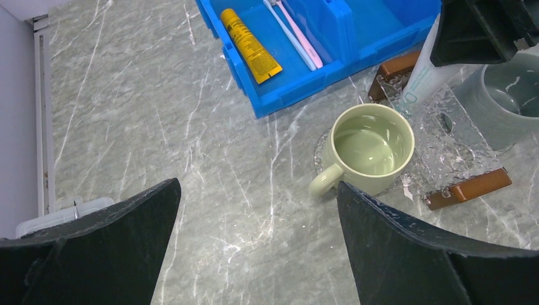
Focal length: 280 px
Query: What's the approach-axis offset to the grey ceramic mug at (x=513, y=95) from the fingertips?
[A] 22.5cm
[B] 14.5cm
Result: A
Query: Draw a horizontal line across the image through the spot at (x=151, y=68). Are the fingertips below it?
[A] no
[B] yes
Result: B
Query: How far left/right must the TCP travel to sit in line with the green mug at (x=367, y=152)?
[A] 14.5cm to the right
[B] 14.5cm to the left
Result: A
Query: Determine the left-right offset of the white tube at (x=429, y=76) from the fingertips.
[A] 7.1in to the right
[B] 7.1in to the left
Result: A
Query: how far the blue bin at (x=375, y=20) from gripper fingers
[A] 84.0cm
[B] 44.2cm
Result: B
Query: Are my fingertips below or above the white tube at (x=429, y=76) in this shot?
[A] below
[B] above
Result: A
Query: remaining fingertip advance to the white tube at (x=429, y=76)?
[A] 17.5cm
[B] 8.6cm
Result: A
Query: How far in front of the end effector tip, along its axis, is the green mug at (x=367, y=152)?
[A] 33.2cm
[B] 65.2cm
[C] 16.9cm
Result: C
